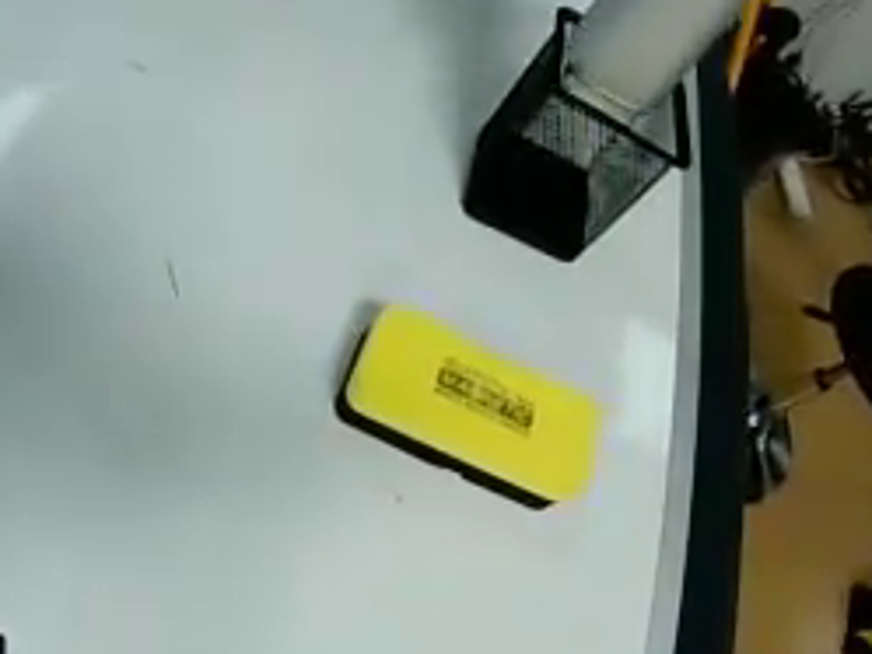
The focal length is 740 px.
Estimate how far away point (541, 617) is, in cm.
30.0
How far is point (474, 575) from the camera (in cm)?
29.8
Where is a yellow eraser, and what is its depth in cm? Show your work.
Position in the image: (443, 396)
Edges: (359, 354), (591, 470)
Span in the image = √((591 − 359)² + (470 − 354)²) = 259 px
Real span ≈ 11.4 cm
Depth = focal length × real span / span in the image = 740 × 11.4 / 259 = 32.6 cm
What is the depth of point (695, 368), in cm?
40.7
